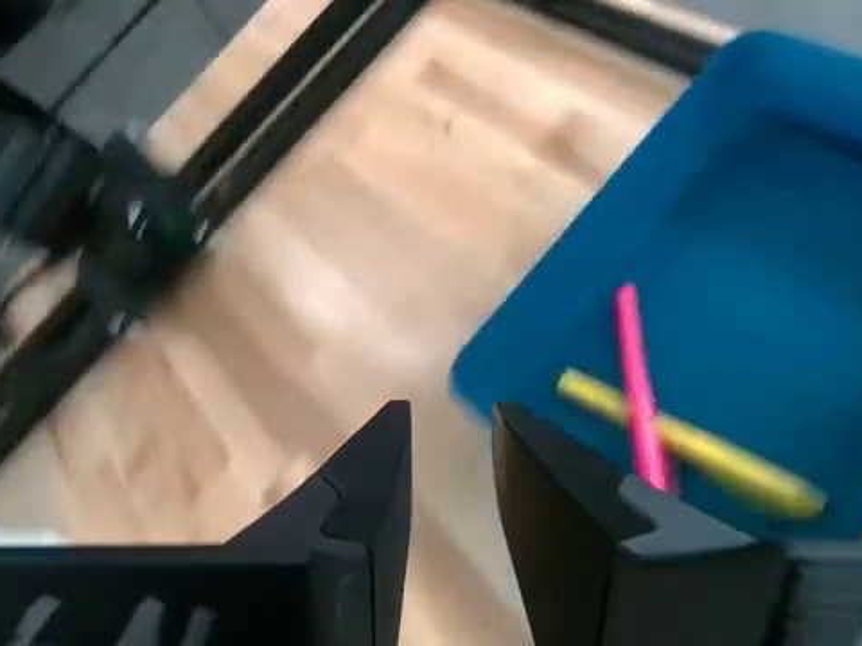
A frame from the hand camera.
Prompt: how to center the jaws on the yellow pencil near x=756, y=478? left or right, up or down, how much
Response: right: 161 millimetres, down: 112 millimetres

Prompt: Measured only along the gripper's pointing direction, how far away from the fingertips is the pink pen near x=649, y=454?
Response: 158 millimetres

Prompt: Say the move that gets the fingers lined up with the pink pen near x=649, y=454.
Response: right: 115 millimetres, down: 109 millimetres

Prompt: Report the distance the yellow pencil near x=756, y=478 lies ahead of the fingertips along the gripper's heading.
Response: 141 millimetres

